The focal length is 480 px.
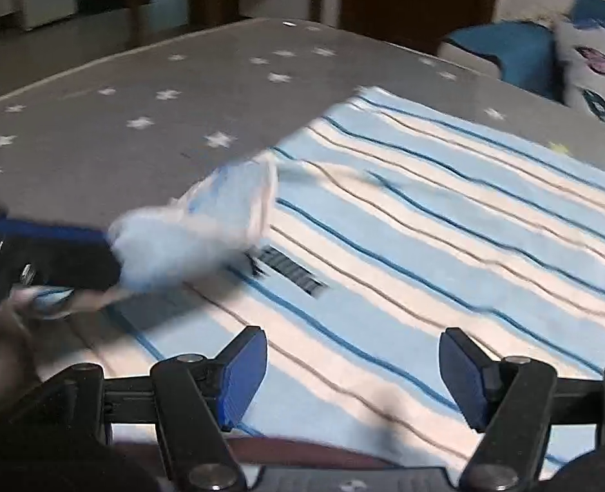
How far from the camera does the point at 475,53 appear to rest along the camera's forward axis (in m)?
1.102

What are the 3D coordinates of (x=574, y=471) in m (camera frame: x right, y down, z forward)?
(0.036, 0.031, 0.053)

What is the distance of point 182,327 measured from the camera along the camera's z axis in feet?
0.741

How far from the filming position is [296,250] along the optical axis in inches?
10.82

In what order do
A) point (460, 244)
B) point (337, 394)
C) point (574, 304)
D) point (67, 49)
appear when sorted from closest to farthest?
point (337, 394) → point (574, 304) → point (460, 244) → point (67, 49)

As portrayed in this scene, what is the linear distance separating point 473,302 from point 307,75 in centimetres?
35.4

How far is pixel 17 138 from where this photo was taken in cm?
39.1

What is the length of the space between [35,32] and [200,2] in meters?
1.634

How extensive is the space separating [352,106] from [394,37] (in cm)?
217.0

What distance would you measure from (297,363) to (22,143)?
34.2cm

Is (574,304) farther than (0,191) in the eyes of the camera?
No

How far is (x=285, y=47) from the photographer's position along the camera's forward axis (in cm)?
59.0

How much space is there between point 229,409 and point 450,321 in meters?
0.167

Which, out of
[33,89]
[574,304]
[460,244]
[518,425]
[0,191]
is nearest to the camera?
[518,425]

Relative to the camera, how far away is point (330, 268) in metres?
0.267

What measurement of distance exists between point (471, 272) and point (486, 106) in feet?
0.905

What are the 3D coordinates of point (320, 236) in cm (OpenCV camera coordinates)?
(1.1, -0.6, 28.6)

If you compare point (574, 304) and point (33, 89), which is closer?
point (574, 304)

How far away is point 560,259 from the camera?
276mm

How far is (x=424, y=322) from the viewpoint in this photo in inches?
9.31

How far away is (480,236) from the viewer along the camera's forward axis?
0.294 metres

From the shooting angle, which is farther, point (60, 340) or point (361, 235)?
point (361, 235)

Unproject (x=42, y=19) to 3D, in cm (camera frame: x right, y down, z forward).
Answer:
(-225.4, -185.3, 331.0)
